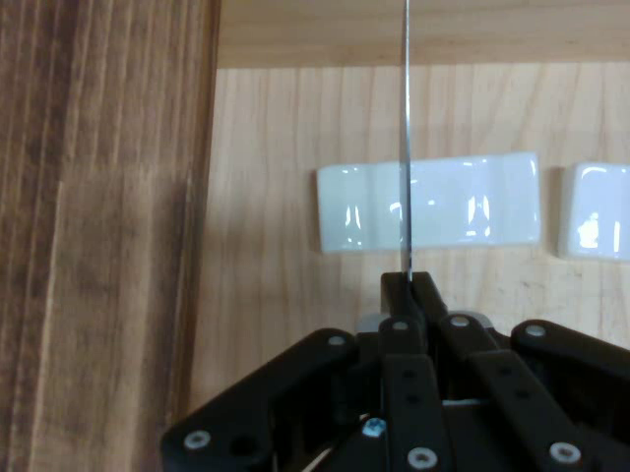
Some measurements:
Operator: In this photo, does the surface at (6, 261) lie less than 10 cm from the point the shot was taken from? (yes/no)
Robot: No
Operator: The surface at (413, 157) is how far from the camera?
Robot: 29.8 cm
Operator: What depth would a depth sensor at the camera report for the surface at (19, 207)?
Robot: 21.4 cm
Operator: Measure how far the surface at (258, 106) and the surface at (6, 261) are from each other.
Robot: 15.0 cm
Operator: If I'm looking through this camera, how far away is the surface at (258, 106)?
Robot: 31.4 cm
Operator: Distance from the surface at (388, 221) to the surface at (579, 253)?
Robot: 8.7 cm
